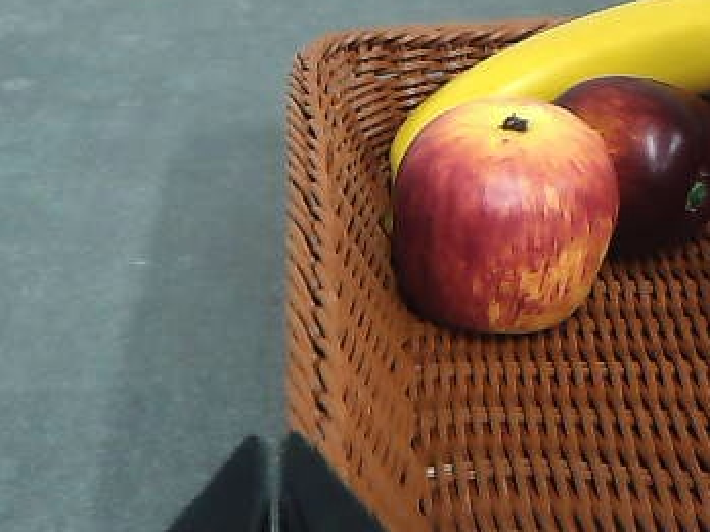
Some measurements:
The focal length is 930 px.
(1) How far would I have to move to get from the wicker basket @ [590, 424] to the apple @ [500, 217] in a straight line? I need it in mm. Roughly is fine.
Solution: Approximately 67 mm.
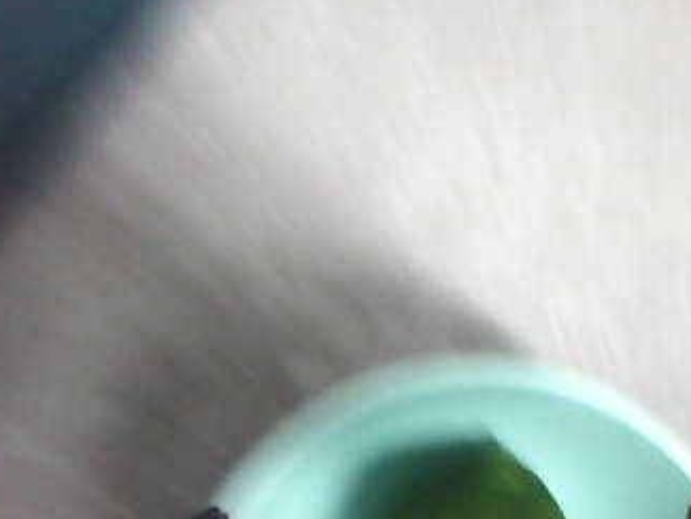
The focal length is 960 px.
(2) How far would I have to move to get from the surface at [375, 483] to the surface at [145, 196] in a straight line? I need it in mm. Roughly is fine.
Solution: Approximately 89 mm.
